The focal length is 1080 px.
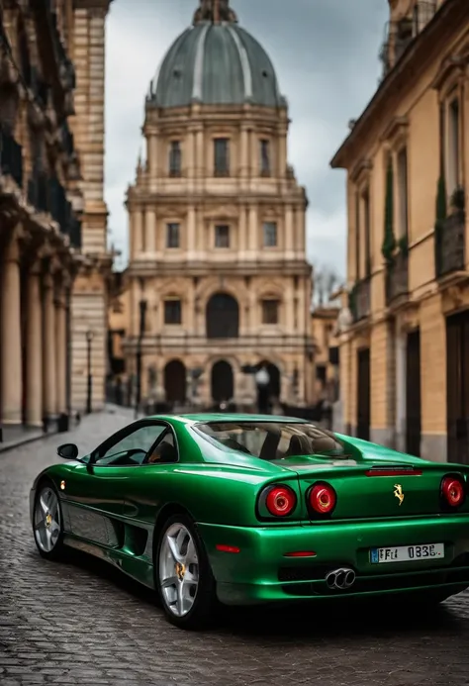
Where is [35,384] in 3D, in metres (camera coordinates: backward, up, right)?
(-34.25, -1.32, -6.35)

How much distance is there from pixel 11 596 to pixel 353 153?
21722 mm

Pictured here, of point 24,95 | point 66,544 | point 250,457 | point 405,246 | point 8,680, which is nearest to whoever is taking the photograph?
point 8,680

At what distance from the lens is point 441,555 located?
6.01 metres

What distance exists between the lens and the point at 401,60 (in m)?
20.8

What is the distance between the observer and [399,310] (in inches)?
852

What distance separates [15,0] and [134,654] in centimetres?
2825

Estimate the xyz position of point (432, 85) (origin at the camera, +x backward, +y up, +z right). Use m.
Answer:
(-19.44, 4.65, 3.59)

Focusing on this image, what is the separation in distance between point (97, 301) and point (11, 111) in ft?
85.4

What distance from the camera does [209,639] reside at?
576cm

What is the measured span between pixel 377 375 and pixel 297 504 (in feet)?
62.0

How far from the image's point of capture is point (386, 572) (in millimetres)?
5785

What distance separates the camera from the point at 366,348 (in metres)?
26.0

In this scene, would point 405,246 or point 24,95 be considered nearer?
point 405,246

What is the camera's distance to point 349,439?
7066 millimetres

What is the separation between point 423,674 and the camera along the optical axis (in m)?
5.07

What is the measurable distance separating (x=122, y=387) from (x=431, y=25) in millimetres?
62704

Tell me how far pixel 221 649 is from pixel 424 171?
15968 millimetres

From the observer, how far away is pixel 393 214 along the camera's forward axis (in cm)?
2267

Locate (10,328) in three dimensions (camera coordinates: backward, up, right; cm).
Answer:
(-3000, 41, -625)

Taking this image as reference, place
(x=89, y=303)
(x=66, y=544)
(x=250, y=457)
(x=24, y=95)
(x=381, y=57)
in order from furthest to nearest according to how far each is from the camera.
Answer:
(x=89, y=303) > (x=24, y=95) > (x=381, y=57) > (x=66, y=544) > (x=250, y=457)

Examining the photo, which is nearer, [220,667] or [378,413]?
[220,667]
